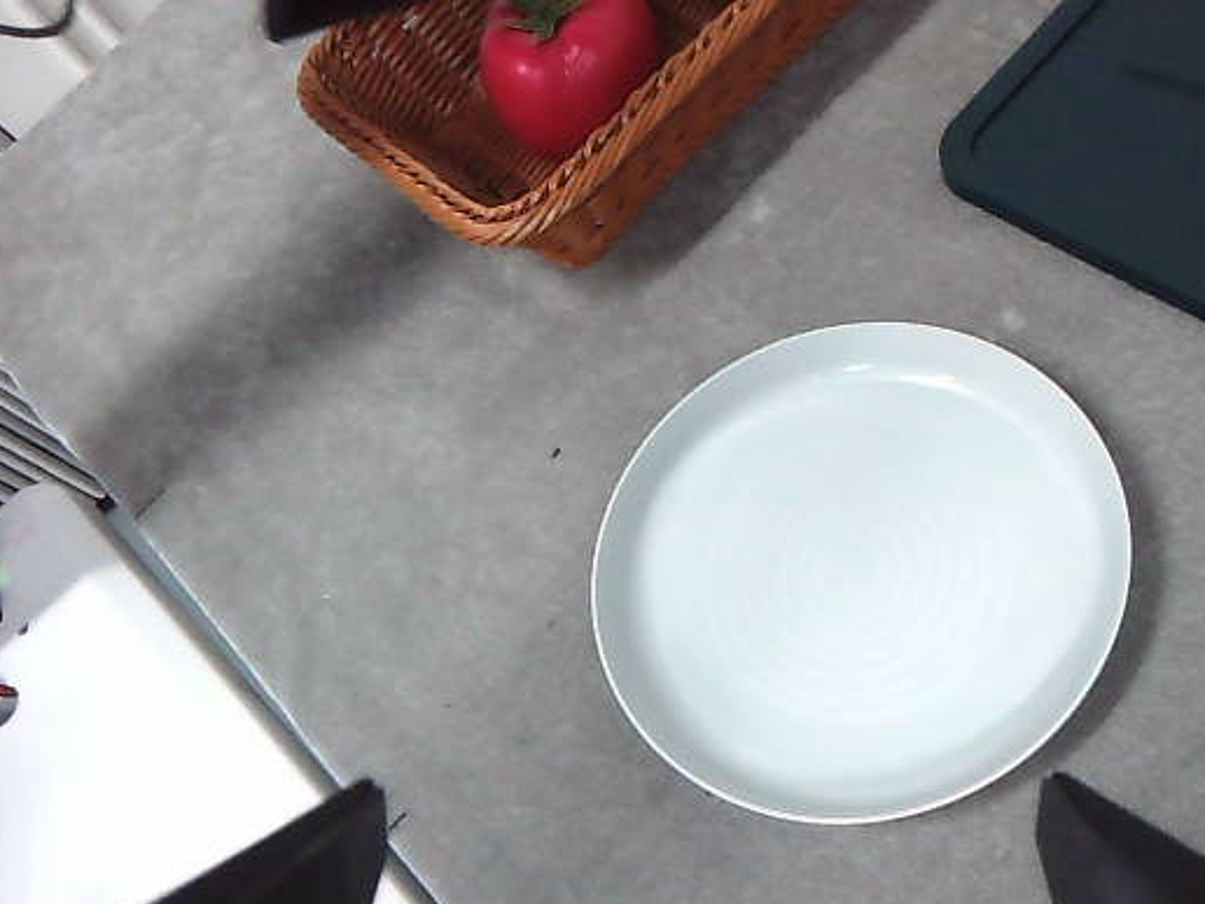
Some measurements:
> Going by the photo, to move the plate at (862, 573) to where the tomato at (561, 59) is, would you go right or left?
left
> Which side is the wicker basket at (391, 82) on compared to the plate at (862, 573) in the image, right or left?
left
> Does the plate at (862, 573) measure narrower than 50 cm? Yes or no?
yes
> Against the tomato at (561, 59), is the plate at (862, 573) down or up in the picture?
down
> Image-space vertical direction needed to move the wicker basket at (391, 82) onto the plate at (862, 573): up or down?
down
